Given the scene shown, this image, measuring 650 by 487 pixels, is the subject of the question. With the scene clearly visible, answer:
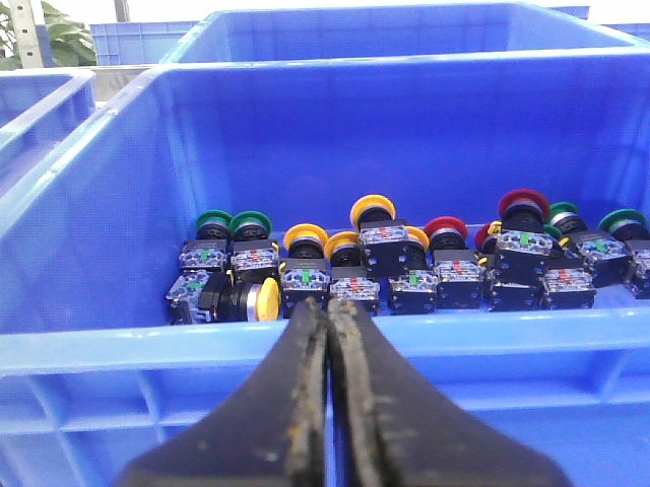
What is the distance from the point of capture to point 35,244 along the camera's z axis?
0.21 m

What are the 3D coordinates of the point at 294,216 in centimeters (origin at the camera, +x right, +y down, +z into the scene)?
(-3.0, -0.4, 47.0)

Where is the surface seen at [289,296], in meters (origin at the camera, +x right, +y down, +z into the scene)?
(-0.027, 0.056, 0.367)

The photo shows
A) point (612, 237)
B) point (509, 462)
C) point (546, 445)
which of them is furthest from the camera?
point (612, 237)

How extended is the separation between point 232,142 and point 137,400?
0.30 meters

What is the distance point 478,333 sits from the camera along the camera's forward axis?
5.50 inches

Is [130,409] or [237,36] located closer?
[130,409]

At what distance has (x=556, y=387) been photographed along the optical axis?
158mm

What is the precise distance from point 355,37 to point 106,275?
539 millimetres

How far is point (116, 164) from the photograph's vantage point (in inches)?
11.78

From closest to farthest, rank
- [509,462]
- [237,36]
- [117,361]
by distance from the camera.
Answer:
[509,462] → [117,361] → [237,36]

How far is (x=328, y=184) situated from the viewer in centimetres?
45.4

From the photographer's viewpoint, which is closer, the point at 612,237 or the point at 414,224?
the point at 612,237

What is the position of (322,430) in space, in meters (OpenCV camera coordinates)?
(-0.001, 0.035, 0.083)

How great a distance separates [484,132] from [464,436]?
399mm

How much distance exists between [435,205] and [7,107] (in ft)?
1.23

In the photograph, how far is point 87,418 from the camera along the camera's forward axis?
149 millimetres

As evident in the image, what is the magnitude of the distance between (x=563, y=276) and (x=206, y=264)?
27.0 cm

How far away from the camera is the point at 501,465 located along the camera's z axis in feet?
0.20

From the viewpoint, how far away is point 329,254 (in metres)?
0.41

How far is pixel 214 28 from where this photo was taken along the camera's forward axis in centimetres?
61.8

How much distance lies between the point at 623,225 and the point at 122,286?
388 mm
